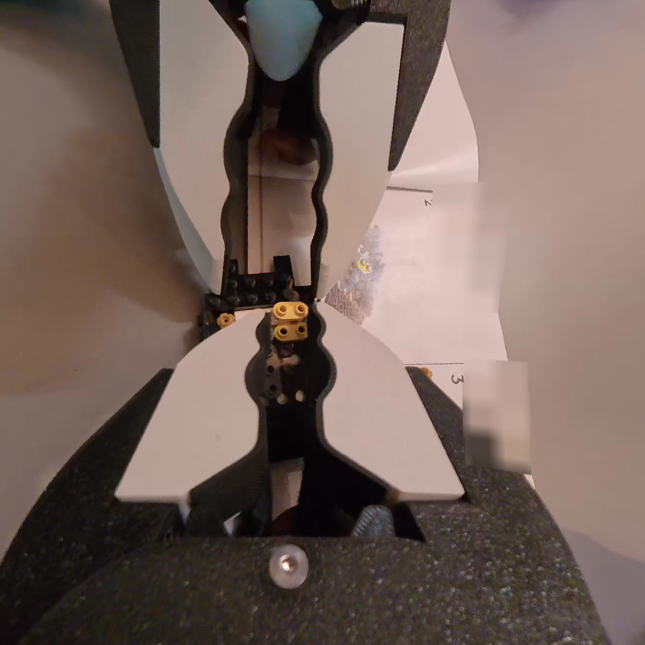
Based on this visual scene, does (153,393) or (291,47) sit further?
(291,47)

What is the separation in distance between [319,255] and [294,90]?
74 mm

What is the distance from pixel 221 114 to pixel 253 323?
0.068 metres

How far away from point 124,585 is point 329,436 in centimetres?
4.4

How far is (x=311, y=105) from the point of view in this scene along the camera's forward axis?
0.383 feet

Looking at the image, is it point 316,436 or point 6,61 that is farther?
point 6,61

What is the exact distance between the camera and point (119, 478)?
6.1cm

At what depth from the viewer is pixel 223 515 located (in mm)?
68

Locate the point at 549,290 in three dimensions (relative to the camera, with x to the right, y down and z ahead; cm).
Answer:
(12.3, -1.7, 19.7)

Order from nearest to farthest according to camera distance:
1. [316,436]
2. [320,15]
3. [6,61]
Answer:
[316,436]
[320,15]
[6,61]

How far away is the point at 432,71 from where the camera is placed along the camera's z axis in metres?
0.116

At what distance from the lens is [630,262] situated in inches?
8.51

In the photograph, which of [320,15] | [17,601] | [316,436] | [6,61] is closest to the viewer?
[17,601]

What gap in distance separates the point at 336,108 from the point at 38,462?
0.169m

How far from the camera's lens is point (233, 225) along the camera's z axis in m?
0.166

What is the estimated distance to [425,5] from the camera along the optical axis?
0.108 m

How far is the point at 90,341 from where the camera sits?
5.32 inches

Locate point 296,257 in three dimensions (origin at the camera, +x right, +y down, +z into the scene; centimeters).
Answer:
(-1.4, -3.2, 16.6)

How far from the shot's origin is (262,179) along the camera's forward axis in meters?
0.174

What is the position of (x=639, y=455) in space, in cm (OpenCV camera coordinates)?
(15.6, 6.7, 17.9)

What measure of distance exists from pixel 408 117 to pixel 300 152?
0.063 m

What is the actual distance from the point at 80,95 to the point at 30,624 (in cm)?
22.1

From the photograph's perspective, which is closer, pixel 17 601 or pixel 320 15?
pixel 17 601
